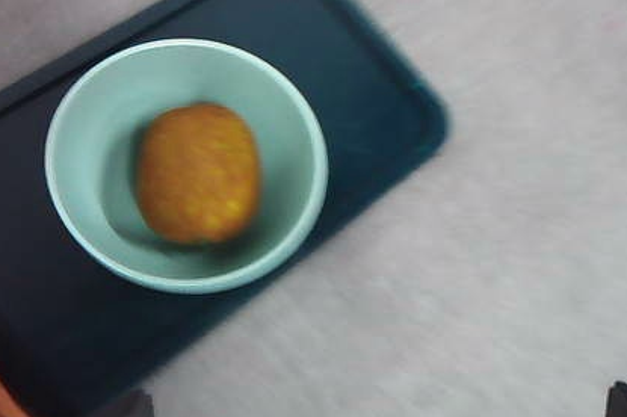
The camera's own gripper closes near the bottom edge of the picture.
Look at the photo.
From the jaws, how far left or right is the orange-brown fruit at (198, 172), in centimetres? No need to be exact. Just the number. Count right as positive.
-9
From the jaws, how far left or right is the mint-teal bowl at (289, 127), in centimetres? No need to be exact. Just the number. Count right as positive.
-5
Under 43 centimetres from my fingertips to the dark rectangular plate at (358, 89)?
Yes
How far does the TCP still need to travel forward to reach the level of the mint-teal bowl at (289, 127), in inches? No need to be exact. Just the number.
9
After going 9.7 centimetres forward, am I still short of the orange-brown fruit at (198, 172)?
Yes
